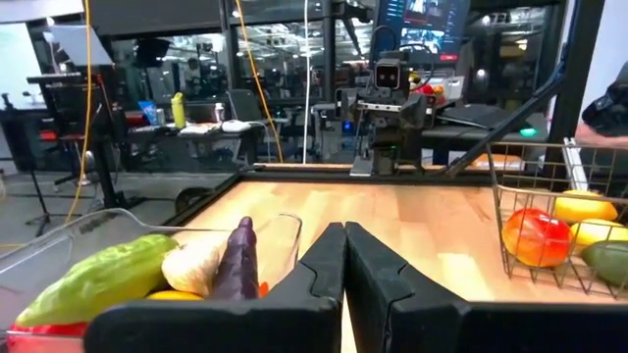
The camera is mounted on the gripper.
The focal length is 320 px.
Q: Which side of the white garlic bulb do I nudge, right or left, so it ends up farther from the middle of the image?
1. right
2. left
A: 1. right
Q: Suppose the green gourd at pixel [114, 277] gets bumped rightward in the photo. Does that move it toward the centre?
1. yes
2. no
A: 1. yes
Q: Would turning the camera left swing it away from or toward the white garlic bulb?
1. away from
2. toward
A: 2. toward
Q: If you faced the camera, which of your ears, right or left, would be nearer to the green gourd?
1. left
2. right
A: 2. right
